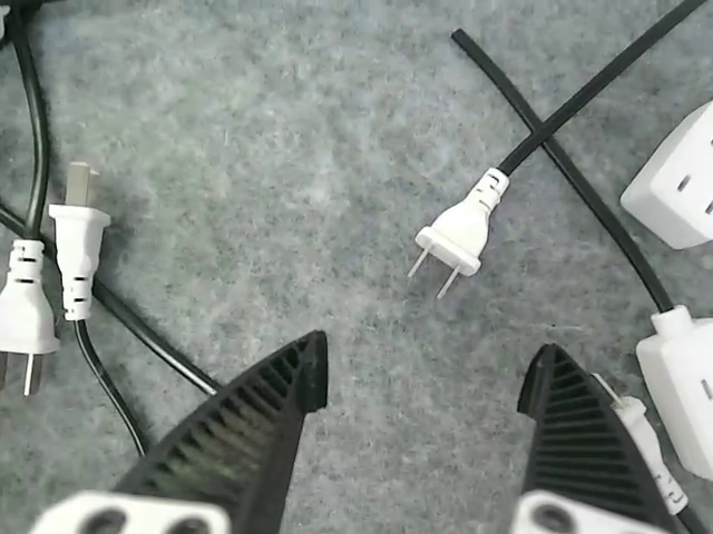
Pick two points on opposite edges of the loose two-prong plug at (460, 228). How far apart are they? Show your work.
True size ≈ 1.9 cm
Edges: (444, 211), (481, 252)
Size in pixels = √((481 − 444)² + (252 − 211)²) = 55 px
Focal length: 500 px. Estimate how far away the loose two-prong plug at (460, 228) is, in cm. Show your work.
Depth = focal length × true size / size in pixels = 500 × 1.9 / 55 = 17.3 cm
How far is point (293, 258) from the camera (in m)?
0.184
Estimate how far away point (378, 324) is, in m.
0.182
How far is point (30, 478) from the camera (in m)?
0.175
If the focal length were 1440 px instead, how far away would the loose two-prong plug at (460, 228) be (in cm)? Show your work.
Depth = focal length × true size / size in pixels = 1440 × 1.9 / 55 = 49.7 cm
